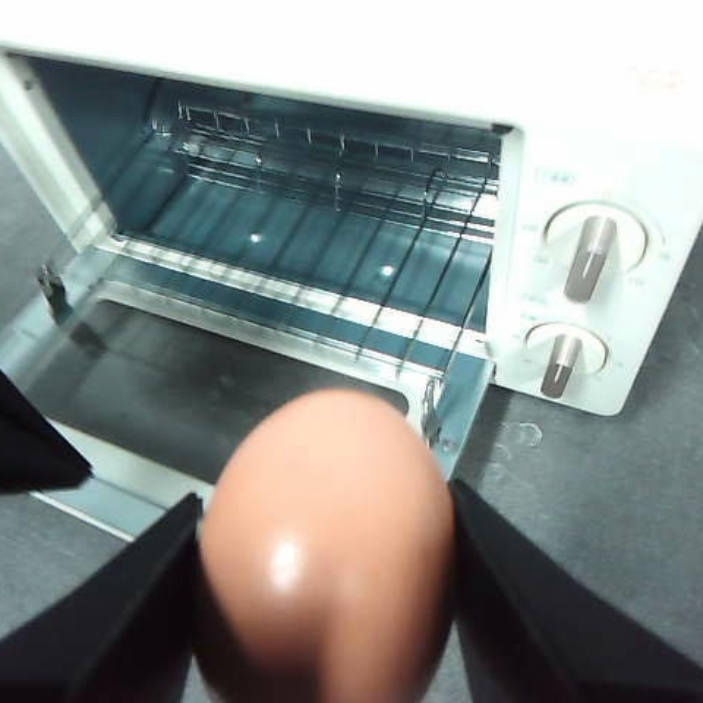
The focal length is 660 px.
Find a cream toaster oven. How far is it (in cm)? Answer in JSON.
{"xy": [421, 204], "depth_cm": 44.5}
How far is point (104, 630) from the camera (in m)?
0.076
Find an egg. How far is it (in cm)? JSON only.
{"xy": [327, 538], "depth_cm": 8.9}
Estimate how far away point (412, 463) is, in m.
0.100
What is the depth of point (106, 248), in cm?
44.5
